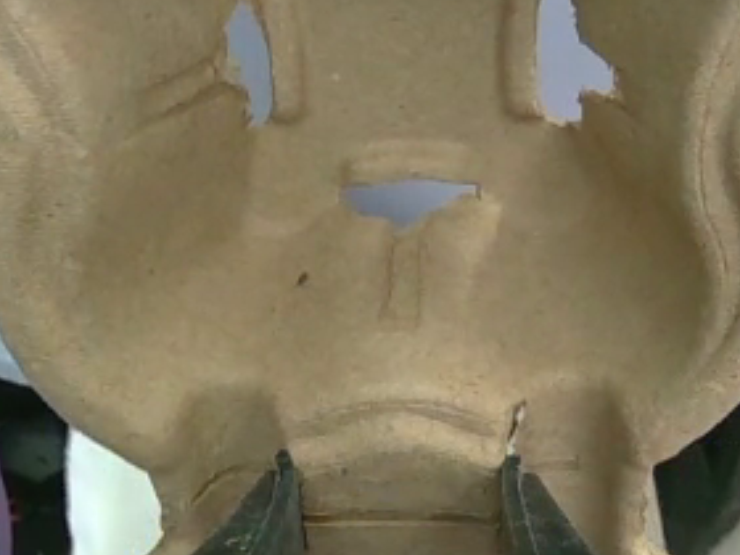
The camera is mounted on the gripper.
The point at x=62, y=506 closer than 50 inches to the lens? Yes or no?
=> Yes
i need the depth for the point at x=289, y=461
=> 14.1 centimetres or so.
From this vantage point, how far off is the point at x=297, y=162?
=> Maybe 16.3 centimetres.
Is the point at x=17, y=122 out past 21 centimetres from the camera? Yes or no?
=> No
